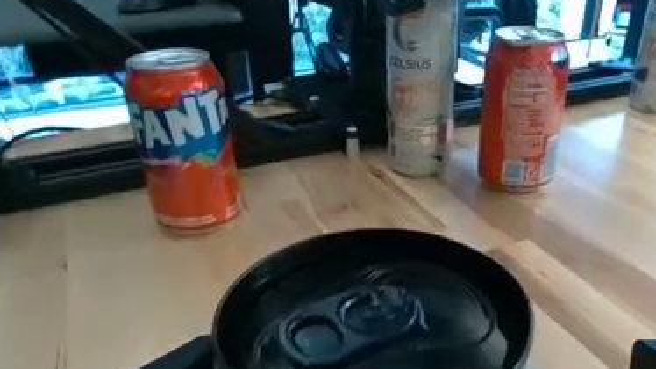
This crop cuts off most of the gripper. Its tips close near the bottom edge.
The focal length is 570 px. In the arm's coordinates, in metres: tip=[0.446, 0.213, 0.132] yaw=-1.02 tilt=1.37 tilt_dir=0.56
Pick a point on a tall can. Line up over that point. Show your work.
Tall can: at (423, 30)
Going straight down, the gripper lands at: (445, 358)
Error right in the image: about 0.016 m (measured in the arm's xy plane; from this camera angle, the point appears left of the landing spot)
Error up in the image: about 0.385 m
Image right, in the arm's axes = (cos(yaw), sin(yaw)) = (cos(-1.02), sin(-1.02)) = (0.523, -0.852)
Image up, in the arm's axes = (-sin(yaw), cos(yaw)) = (0.852, 0.523)
Move = error right * image right + error up * image up = 0.016 * (0.523, -0.852) + 0.385 * (0.852, 0.523) = (0.336, 0.188) m
Target = tip + move = (0.446, 0.213) + (0.336, 0.188) = (0.782, 0.401) m
Length of the move = sqrt(0.336^2 + 0.188^2) = 0.385 m
Lined up before the move (within 0.02 m)? 0.385 >= 0.02, so no
